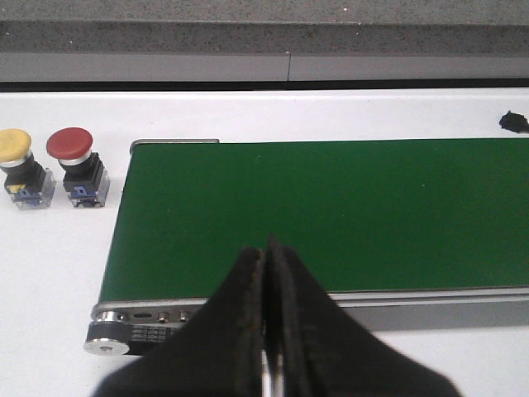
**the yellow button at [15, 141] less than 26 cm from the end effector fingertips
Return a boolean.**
false

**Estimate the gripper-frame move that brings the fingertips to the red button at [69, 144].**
16.5 cm left, 2.2 cm down and 24.7 cm forward

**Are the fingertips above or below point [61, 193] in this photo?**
below

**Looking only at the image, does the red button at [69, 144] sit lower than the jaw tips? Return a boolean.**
false

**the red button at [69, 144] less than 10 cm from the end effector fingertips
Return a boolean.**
false

